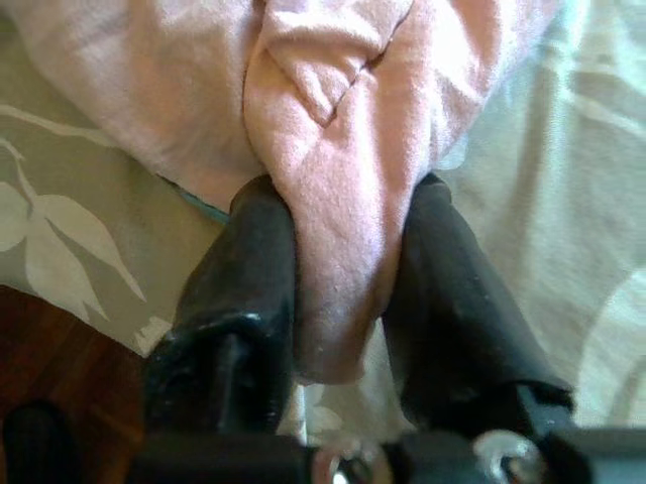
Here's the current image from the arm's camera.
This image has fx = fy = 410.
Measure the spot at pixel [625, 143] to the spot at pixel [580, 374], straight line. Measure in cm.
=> around 5.9 cm
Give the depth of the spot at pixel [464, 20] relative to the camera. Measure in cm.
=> around 8.5 cm
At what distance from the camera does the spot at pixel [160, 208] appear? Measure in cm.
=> around 11.2 cm
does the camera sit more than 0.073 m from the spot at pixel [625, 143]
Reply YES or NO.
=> YES
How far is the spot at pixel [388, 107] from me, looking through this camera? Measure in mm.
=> around 76 mm
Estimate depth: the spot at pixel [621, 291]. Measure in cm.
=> around 9.9 cm
